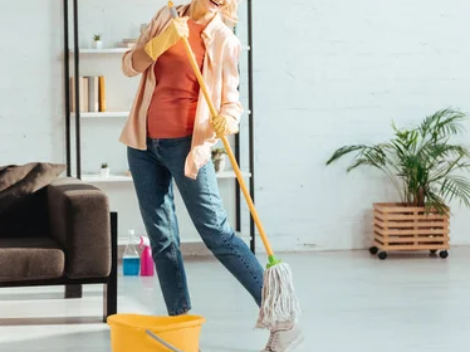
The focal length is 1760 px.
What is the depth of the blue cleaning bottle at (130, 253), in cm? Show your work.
Endpoints: (131, 229), (131, 276)
Real size ≈ 26.5 cm
Size in the image = 276 - 229 = 47 px
Distance = focal length · real size / size in the image = 1760 · 26.5 / 47 = 992.3 cm
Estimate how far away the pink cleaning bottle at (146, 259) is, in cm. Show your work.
Endpoints: (146, 236), (146, 276)
Real size ≈ 22.5 cm
Size in the image = 276 - 236 = 40 px
Distance = focal length · real size / size in the image = 1760 · 22.5 / 40 = 990.0 cm
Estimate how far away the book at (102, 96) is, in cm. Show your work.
Endpoints: (101, 75), (102, 112)
Real size ≈ 22.3 cm
Size in the image = √((102 - 101)² + (112 - 75)²) = 37 px
Distance = focal length · real size / size in the image = 1760 · 22.3 / 37 = 1060.8 cm
